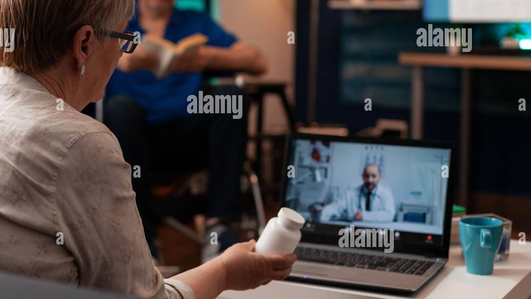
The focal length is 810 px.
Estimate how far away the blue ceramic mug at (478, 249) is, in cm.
158.3
